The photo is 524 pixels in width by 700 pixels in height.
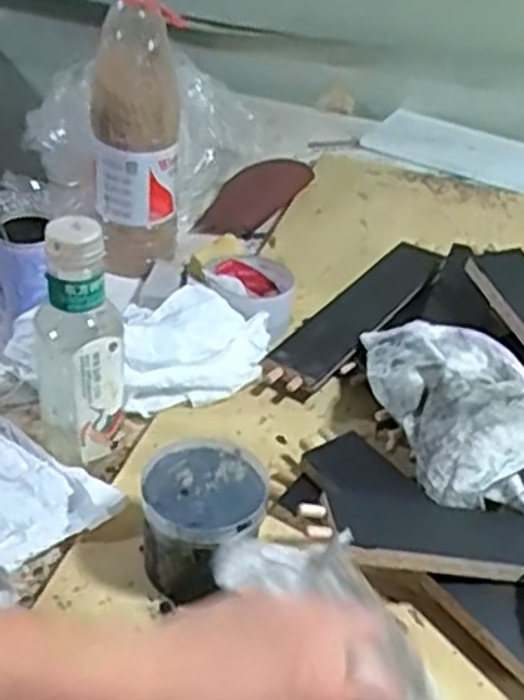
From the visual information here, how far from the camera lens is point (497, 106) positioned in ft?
4.423

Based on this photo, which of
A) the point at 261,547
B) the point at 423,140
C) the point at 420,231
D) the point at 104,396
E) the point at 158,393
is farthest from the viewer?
the point at 423,140

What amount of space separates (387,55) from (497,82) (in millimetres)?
175

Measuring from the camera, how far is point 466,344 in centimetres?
75.4

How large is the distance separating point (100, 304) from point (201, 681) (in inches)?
13.54

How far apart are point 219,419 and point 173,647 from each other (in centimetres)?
36.0

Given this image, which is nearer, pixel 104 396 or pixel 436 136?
pixel 104 396

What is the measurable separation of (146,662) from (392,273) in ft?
2.074

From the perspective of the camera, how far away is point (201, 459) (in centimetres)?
59.4

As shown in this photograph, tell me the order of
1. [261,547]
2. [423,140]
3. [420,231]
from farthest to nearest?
[423,140] → [420,231] → [261,547]

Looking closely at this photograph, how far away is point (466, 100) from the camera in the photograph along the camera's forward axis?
1355mm

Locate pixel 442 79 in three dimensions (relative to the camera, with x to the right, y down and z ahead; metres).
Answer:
(0.277, -0.414, 1.372)

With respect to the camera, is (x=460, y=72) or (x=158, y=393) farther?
(x=460, y=72)

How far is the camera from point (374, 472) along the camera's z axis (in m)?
0.699

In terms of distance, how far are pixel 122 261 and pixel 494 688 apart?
575mm

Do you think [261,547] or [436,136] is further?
[436,136]

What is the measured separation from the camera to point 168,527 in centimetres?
53.3

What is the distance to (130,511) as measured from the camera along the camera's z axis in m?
0.625

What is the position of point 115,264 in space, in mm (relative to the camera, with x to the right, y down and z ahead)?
(-158, -92, 931)

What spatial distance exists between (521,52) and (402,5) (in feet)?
0.700

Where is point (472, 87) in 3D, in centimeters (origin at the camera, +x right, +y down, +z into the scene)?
(31.7, -39.6, 135.0)

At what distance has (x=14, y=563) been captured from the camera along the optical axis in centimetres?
60.3

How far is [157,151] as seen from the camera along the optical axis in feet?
2.824
